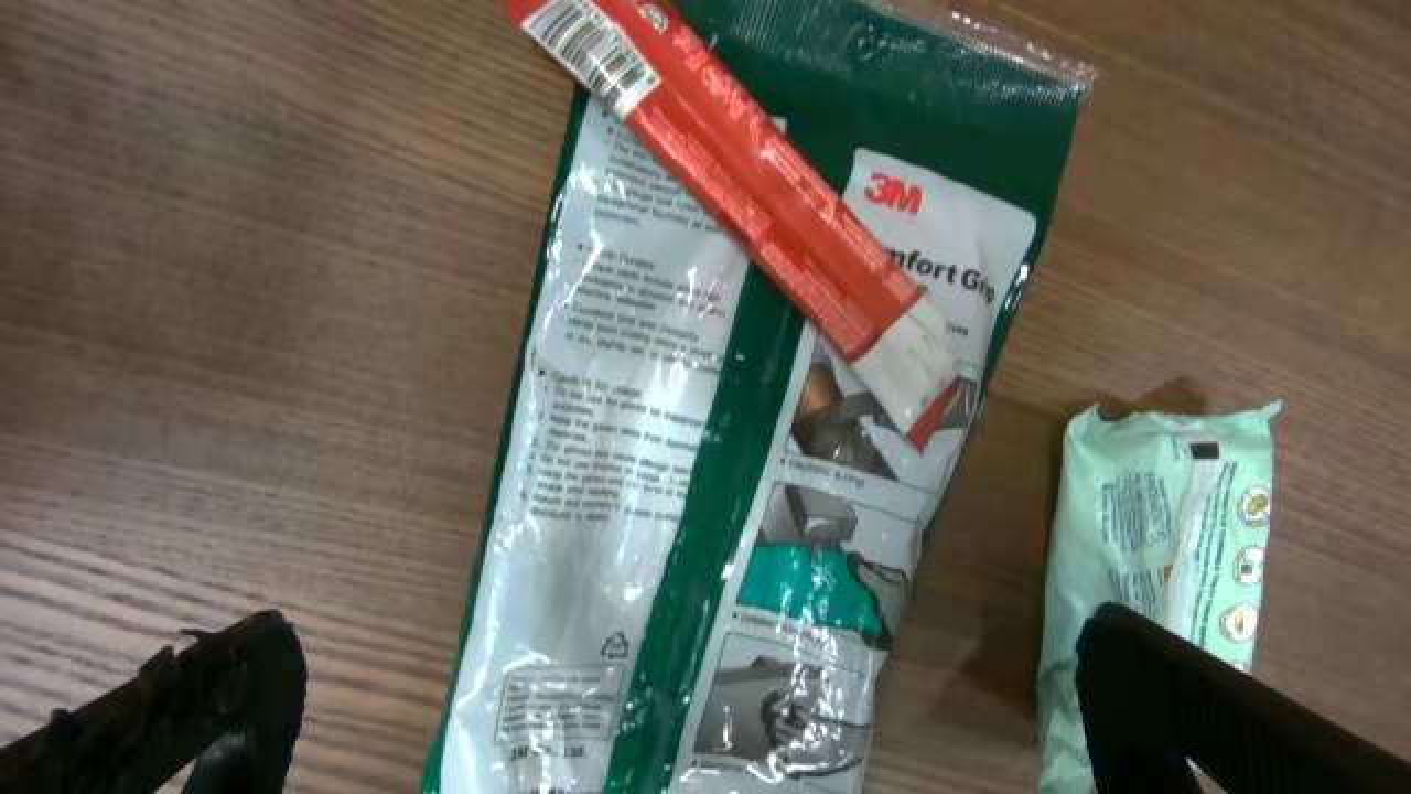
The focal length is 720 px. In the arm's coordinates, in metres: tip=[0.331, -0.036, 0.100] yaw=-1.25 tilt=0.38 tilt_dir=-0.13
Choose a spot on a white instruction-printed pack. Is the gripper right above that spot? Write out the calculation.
White instruction-printed pack: pixel (717, 495)
Going straight down, the gripper lands at: (640, 479)
Error right in the picture ≈ 0.021 m
Error up in the picture ≈ -0.006 m
Picture right, in the arm's axes = (cos(yaw), sin(yaw)) = (cos(-1.25), sin(-1.25)) = (0.315, -0.949)
Picture up, in the arm's axes = (-sin(yaw), cos(yaw)) = (0.949, 0.315)
Move = error right · picture right + error up · picture up = 0.021 · (0.315, -0.949) + (-0.006) · (0.949, 0.315) = (0.001, -0.022) m
New position = tip + move = (0.331, -0.036) + (0.001, -0.022) = (0.332, -0.058) m
Length of the move = √(0.001² + (-0.022)²) = 0.022 m
Lined up (within 0.02 m)? 0.022 ≥ 0.02, so no
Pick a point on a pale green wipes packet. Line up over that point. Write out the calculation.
Pale green wipes packet: pixel (1169, 475)
Going straight down, the gripper lands at: (640, 479)
Error right in the picture ≈ 0.152 m
Error up in the picture ≈ -0.001 m
Picture right, in the arm's axes = (cos(yaw), sin(yaw)) = (cos(-1.25), sin(-1.25)) = (0.315, -0.949)
Picture up, in the arm's axes = (-sin(yaw), cos(yaw)) = (0.949, 0.315)
Move = error right · picture right + error up · picture up = 0.152 · (0.315, -0.949) + (-0.001) · (0.949, 0.315) = (0.047, -0.145) m
New position = tip + move = (0.331, -0.036) + (0.047, -0.145) = (0.378, -0.181) m
Length of the move = √(0.047² + (-0.145)²) = 0.152 m
Already lined up (within 0.02 m)? 0.152 ≥ 0.02, so no
